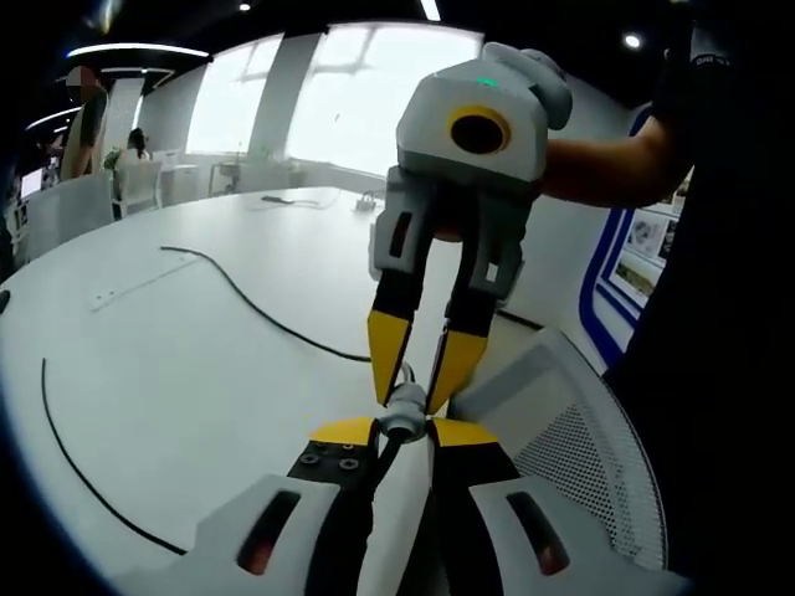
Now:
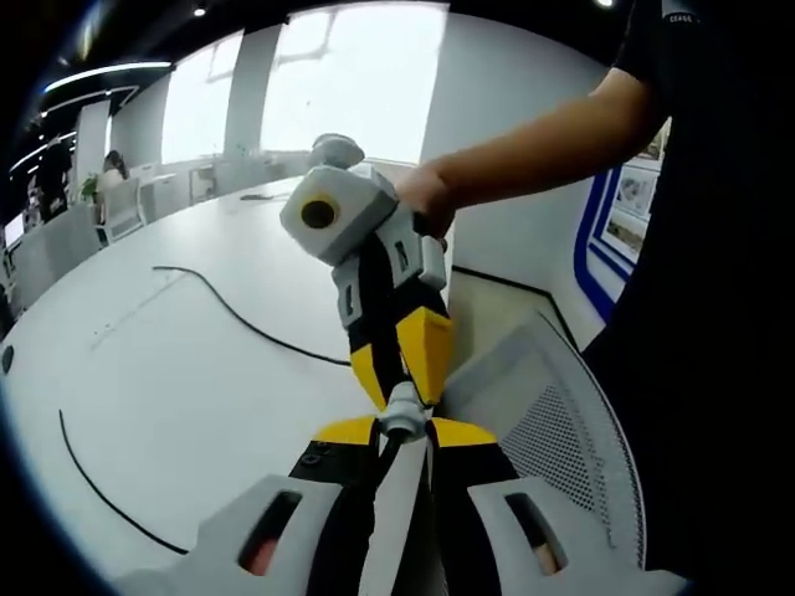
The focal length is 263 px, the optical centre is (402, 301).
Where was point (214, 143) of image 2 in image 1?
[240, 141]
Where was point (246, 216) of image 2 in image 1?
[265, 216]
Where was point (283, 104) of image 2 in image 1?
[312, 114]
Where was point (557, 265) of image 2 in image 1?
[562, 303]
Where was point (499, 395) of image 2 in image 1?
[515, 411]
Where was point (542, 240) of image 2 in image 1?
[550, 278]
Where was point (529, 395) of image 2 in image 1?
[546, 411]
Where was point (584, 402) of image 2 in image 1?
[603, 415]
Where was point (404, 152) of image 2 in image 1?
hidden
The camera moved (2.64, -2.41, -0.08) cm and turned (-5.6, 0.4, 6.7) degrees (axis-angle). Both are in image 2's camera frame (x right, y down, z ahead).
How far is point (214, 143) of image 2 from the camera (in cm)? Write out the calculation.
Match in image 1: (240, 141)
Lens distortion: too large to triangulate
Estimated depth ≈ 235.6 cm
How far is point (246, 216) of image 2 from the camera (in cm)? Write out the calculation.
Match in image 1: (265, 216)
Lens distortion: too large to triangulate
Estimated depth ≈ 82.8 cm
